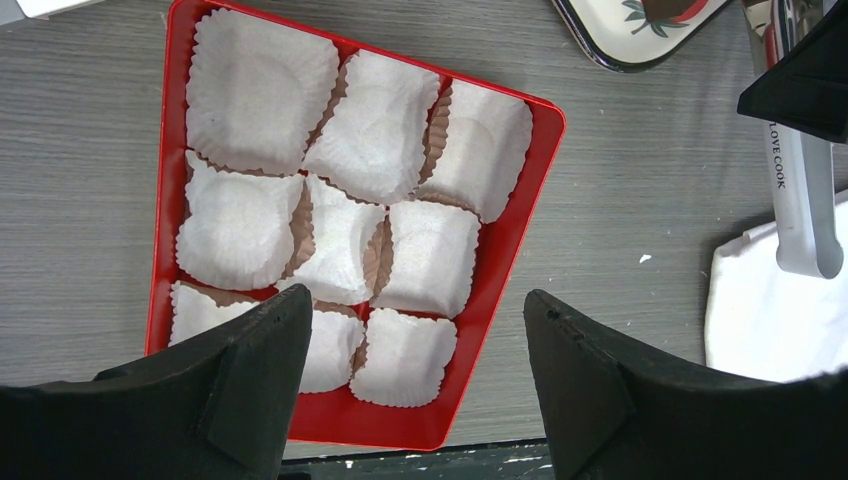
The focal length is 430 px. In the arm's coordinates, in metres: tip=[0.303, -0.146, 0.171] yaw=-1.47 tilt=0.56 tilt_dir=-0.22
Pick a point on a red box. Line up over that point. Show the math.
Red box: at (520, 230)
Spot straight below the gripper: (377, 196)
Gap right in the picture ≈ 0.080 m
Gap up in the picture ≈ -0.013 m
Picture right, in the arm's axes = (cos(yaw), sin(yaw)) = (cos(-1.47), sin(-1.47)) = (0.101, -0.995)
Picture up, in the arm's axes = (-sin(yaw), cos(yaw)) = (0.995, 0.101)
Move = gap right * picture right + gap up * picture up = 0.080 * (0.101, -0.995) + (-0.013) * (0.995, 0.101) = (-0.005, -0.081) m
Target = tip + move = (0.303, -0.146) + (-0.005, -0.081) = (0.298, -0.227) m
Distance to move = sqrt((-0.005)^2 + (-0.081)^2) = 0.081 m
Lined up before the move (within 0.02 m)? 0.081 >= 0.02, so no
